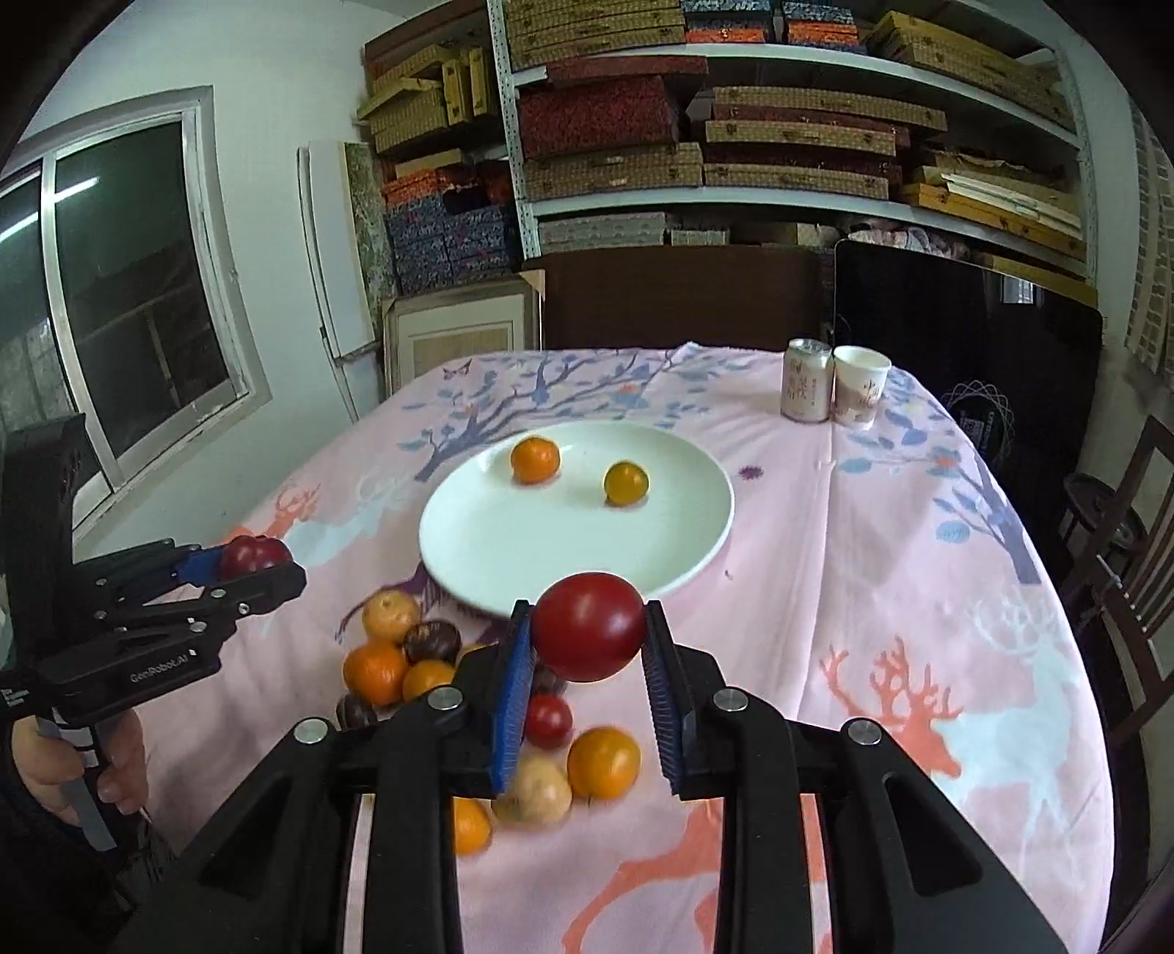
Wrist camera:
Query: If the fingers spread to 40 millimetres, is the red tomato at pixel (588, 621) narrow enough for them?
Result: Yes.
Query: If the red tomato at pixel (588, 621) stays put, does the orange at pixel (605, 756) need a nudge closer to the camera or farther from the camera to meet it?
Result: Closer.
